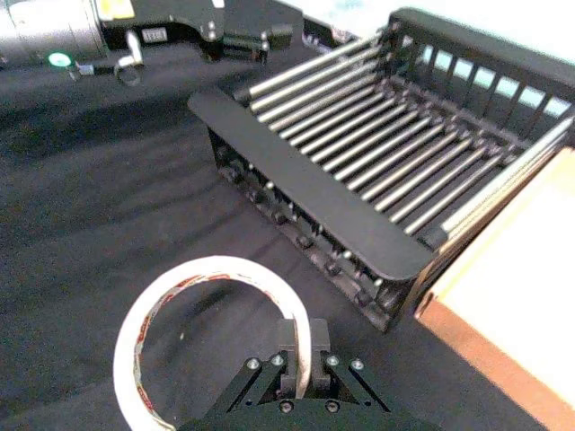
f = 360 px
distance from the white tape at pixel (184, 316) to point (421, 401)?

approximately 16.5 cm

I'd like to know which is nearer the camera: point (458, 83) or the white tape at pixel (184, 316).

the white tape at pixel (184, 316)

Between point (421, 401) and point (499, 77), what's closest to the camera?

point (421, 401)

